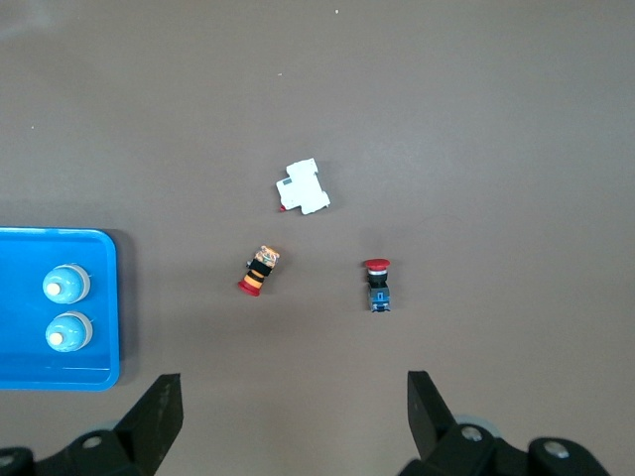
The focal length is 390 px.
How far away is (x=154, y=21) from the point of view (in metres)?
0.589

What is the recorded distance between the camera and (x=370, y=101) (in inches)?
23.35

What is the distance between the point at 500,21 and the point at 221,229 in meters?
0.536

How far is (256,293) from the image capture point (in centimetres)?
59.6

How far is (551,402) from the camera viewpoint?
0.633m

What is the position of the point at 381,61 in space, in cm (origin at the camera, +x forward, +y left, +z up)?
(58.7, -9.5, 27.3)

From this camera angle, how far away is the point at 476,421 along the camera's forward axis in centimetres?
63.9

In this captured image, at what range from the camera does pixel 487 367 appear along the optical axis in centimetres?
63.0

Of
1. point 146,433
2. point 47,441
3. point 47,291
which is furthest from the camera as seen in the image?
point 47,441

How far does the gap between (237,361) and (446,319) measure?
1.154ft

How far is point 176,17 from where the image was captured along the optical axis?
58.7 cm

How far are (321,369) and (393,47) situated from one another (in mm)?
525

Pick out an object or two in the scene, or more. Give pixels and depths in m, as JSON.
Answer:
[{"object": "tray", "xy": [31, 368], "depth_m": 0.643}]

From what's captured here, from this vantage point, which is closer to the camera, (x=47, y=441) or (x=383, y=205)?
(x=383, y=205)

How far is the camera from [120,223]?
620 mm

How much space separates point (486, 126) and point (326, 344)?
42.9cm

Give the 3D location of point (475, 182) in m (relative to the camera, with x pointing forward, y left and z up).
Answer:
(0.601, -0.245, 0.089)

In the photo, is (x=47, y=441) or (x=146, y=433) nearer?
(x=146, y=433)
